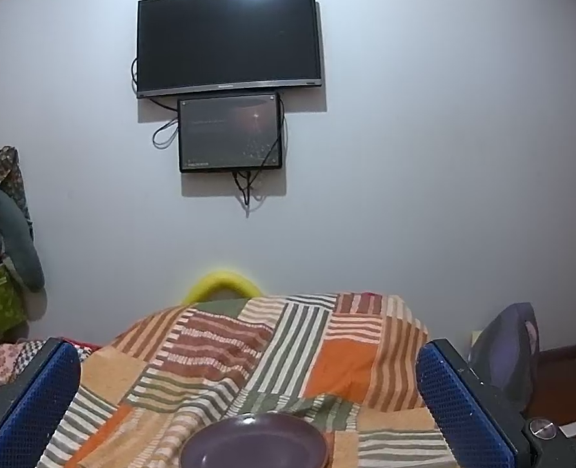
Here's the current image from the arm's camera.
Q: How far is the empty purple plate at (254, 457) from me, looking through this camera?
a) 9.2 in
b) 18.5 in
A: b)
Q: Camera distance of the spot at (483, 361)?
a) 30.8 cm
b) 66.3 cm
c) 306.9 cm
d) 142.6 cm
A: d)
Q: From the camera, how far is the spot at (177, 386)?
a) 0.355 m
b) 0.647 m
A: b)
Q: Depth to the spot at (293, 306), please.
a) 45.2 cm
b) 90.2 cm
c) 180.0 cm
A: b)
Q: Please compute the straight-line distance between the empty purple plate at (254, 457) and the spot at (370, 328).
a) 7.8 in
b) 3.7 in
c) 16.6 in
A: c)
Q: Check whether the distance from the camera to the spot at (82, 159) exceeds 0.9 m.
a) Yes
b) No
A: a)
